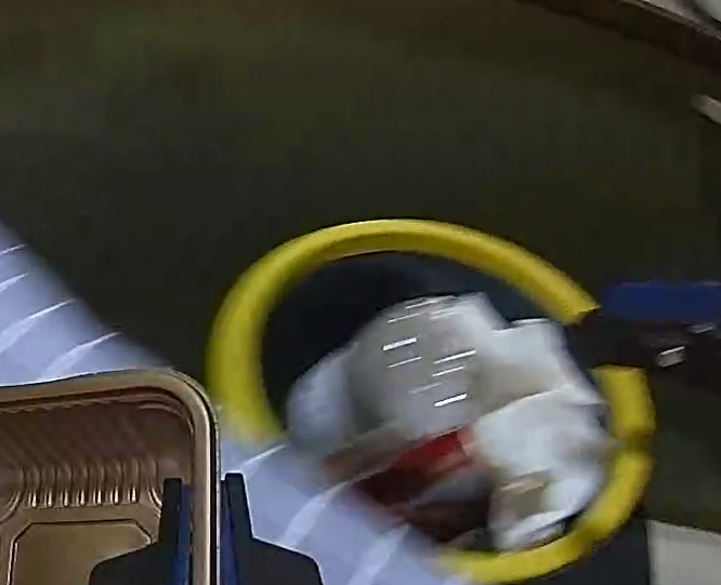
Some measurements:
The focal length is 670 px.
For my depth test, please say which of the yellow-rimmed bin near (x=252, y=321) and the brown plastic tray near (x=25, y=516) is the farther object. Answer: Farther: the yellow-rimmed bin
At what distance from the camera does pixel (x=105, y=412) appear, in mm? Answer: 121 millimetres.
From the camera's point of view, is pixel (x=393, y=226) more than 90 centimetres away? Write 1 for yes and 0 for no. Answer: 0
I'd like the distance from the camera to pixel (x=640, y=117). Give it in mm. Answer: 625 millimetres.
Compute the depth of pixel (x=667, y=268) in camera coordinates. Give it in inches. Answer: About 29.2 inches.
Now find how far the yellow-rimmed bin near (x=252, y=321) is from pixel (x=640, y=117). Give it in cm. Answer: I get 49.4 centimetres.
